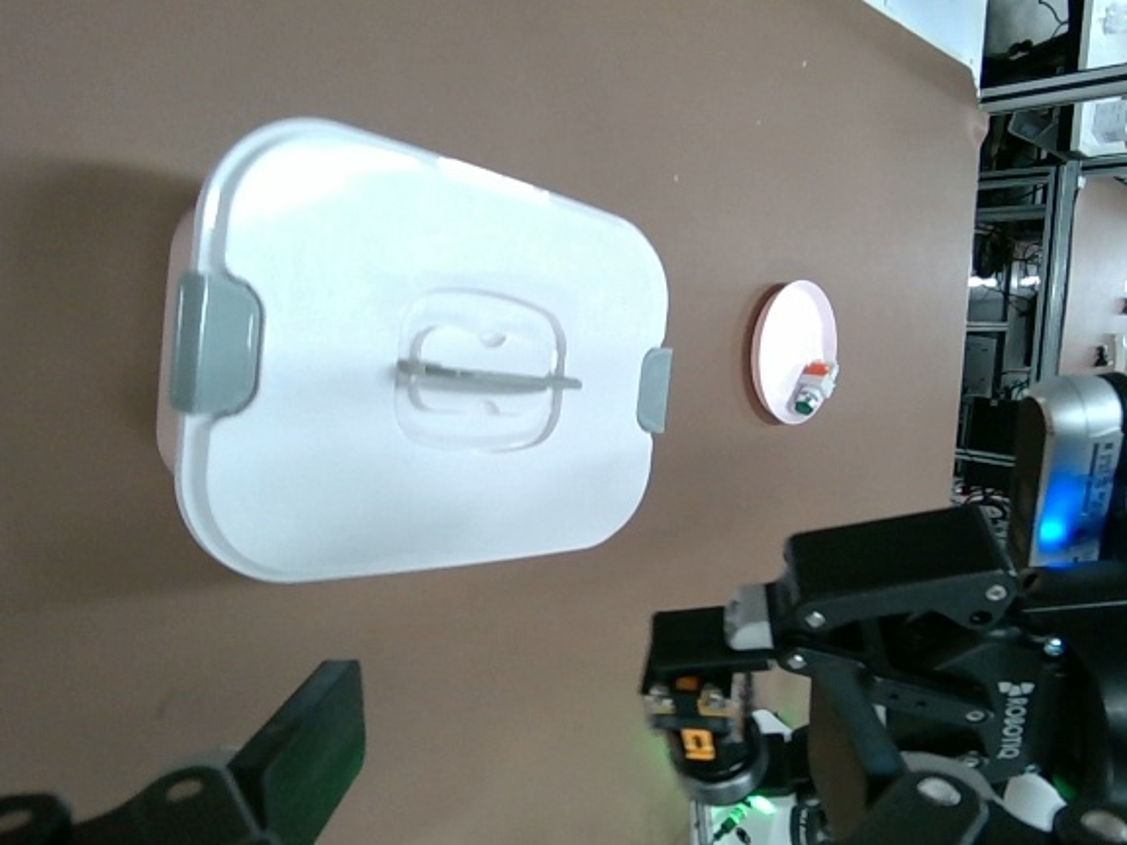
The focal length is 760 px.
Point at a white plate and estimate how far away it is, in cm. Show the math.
Position in the image: (794, 332)
Edges: (793, 283), (793, 424)
Size in pixels = 424 − 283 = 141 px
Actual size ≈ 17.9 cm
Depth = focal length × actual size ÷ size in pixels = 760 × 17.9 ÷ 141 = 96.5 cm
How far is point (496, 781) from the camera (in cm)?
70.0
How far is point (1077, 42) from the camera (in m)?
1.824
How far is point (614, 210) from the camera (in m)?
0.724
